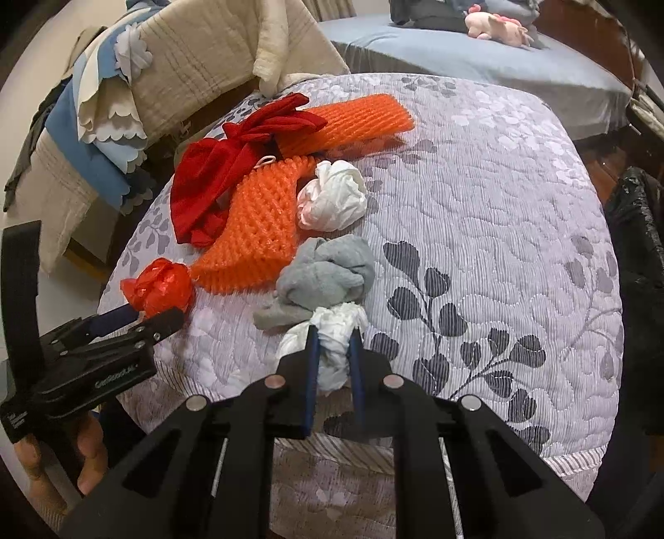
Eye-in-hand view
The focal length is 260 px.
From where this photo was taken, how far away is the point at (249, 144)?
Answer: 7.8 in.
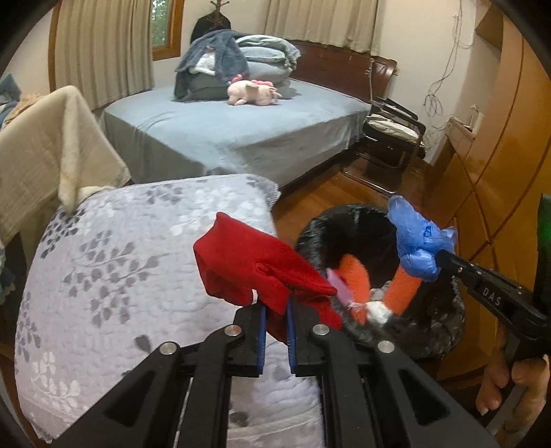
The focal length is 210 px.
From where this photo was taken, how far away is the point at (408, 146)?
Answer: 44.3 in.
